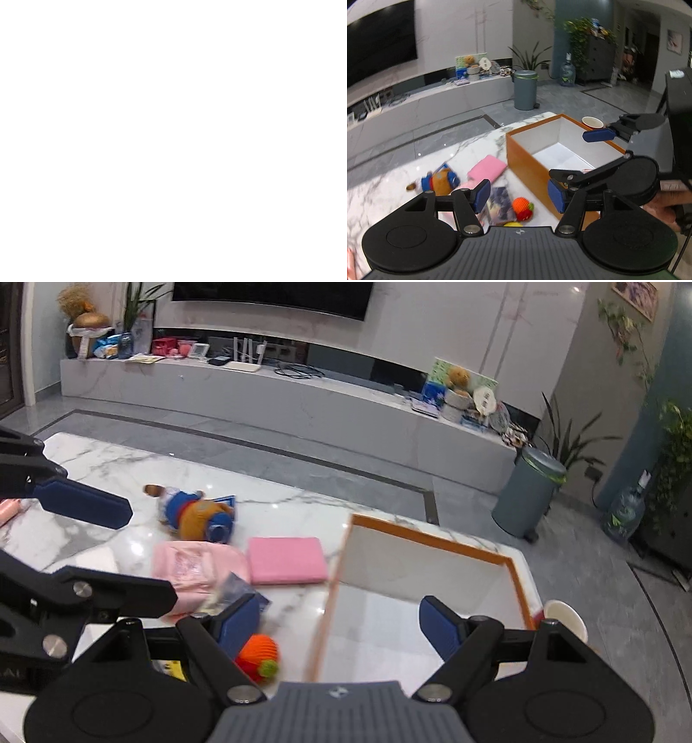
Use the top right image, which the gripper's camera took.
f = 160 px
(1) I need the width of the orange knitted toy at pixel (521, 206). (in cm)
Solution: 4.5 cm
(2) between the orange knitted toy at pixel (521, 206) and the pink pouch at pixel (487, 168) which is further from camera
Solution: the pink pouch
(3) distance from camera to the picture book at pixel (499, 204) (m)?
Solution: 0.330 m
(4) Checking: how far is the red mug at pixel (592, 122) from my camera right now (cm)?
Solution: 54.6 cm
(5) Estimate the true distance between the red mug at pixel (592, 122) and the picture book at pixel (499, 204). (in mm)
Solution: 431 mm
